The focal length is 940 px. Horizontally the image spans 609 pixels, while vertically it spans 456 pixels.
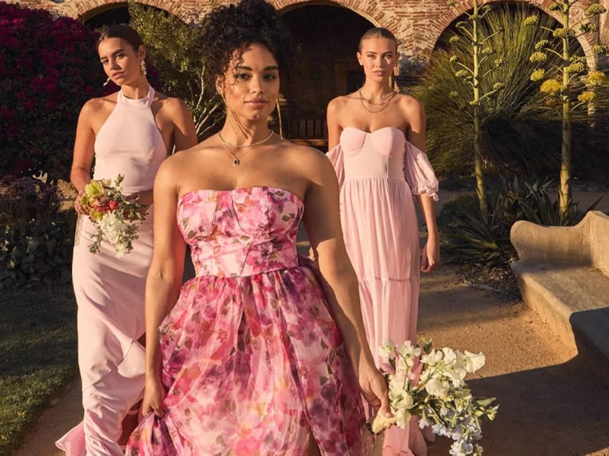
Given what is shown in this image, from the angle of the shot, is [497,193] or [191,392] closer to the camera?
[191,392]

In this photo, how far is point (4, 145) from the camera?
11220 mm

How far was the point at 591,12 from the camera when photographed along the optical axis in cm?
882

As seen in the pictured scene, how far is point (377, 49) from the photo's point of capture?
4735mm

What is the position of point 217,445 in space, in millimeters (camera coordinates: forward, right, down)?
(2638, -244, 614)

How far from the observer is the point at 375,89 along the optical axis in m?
4.89

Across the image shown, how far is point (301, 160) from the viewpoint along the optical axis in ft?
9.38

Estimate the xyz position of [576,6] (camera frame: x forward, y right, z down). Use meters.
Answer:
(18.30, 5.26, -4.29)

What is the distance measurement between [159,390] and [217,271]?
1.28ft

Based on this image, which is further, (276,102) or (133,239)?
(133,239)

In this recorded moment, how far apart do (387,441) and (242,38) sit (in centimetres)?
244

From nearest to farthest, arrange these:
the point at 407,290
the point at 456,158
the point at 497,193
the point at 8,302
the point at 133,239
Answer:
the point at 133,239, the point at 407,290, the point at 8,302, the point at 497,193, the point at 456,158

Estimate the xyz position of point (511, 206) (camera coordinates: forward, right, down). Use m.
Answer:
(10.27, 2.25, -0.24)

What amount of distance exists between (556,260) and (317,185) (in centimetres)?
582

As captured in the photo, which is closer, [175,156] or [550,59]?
[175,156]

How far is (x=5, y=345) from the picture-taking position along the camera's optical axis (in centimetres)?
726

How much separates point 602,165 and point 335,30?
8237 mm

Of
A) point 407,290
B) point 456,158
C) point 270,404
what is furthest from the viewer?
point 456,158

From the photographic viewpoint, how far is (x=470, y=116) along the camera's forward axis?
16.1m

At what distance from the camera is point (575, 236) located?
8.13m

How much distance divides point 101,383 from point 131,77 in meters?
1.50

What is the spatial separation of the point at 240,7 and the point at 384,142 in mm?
2109

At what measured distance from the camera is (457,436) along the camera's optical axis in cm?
263
